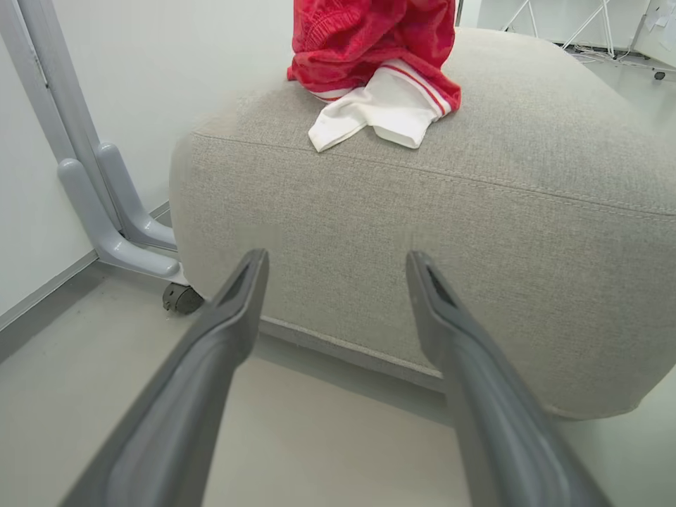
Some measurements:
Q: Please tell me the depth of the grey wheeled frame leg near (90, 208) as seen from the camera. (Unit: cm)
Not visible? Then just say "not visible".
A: about 52 cm
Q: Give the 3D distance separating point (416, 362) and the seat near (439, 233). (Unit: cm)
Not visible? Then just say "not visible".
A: about 15 cm
